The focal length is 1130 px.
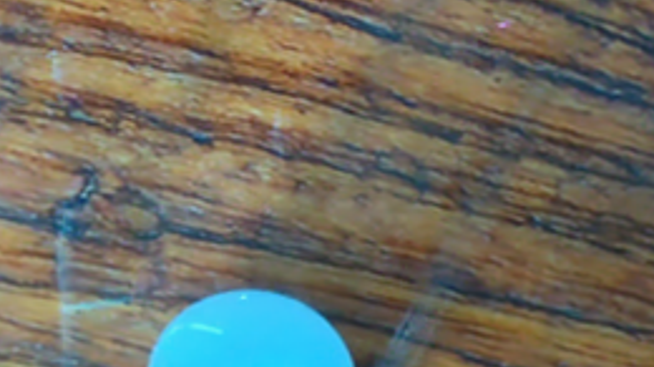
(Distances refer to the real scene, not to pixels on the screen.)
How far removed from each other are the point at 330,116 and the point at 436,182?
34 mm

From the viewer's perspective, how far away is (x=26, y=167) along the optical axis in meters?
0.259

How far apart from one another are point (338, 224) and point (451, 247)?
31 mm

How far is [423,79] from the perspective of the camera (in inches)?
10.47

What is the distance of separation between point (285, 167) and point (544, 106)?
2.53 inches

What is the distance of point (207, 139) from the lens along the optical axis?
0.865ft

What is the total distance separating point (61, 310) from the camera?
28.2 cm

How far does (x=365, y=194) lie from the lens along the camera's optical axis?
0.920 ft

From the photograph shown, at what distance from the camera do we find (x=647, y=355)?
1.070 ft

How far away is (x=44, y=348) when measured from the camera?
0.287m

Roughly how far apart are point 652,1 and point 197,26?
106 millimetres

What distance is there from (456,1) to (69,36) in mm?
87

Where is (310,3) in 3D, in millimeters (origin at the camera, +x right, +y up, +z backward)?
(-4, 40, -250)

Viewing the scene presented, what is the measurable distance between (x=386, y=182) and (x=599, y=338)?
8.4 centimetres

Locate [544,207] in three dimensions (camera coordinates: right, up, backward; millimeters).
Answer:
(55, -6, -292)

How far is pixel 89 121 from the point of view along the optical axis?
0.838 ft

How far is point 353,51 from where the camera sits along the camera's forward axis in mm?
258

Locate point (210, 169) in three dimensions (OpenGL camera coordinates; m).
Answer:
(-0.028, 0.003, -0.268)
